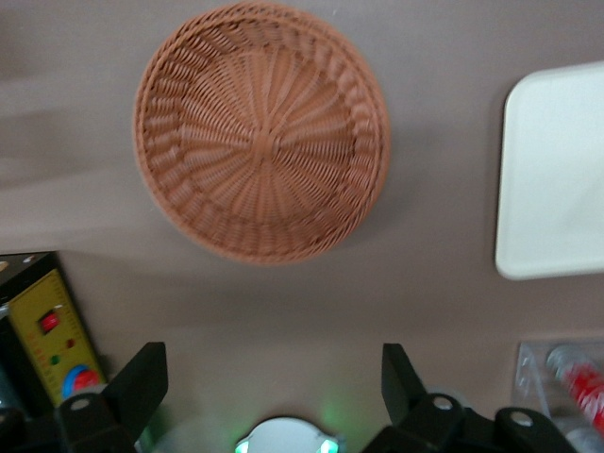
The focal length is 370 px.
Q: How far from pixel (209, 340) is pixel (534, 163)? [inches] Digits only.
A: 21.1
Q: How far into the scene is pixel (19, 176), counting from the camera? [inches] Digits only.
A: 19.9
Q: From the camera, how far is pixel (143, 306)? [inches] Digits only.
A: 22.9
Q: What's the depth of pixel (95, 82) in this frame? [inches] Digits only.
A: 17.6
